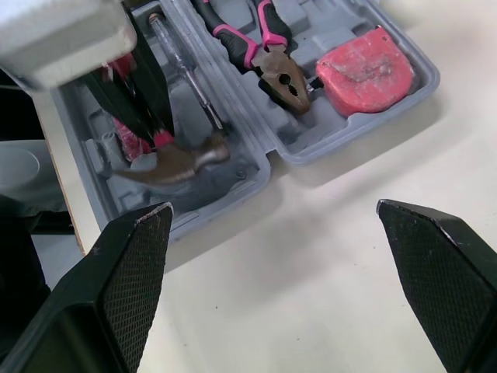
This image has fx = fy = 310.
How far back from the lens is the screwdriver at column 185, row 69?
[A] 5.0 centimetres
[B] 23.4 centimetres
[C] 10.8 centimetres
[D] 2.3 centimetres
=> B
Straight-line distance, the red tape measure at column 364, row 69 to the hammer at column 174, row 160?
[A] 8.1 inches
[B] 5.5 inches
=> B
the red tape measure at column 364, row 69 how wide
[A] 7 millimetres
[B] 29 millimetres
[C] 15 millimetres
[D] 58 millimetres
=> D
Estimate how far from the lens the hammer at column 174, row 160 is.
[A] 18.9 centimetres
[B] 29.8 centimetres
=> A
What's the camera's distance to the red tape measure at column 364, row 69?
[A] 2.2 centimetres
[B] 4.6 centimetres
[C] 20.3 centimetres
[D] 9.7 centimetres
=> C
